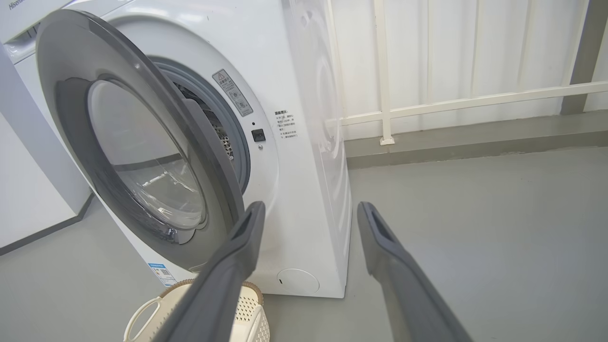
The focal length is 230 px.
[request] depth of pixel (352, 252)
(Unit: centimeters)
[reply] Around 66.3cm.
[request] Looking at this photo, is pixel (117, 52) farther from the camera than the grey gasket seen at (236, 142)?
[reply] No.
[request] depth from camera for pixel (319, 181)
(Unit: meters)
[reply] Around 0.401m.
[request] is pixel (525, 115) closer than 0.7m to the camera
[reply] No.
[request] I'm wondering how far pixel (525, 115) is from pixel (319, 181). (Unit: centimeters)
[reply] Around 112.2cm.
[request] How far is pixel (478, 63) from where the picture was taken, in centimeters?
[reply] Around 88.6cm.
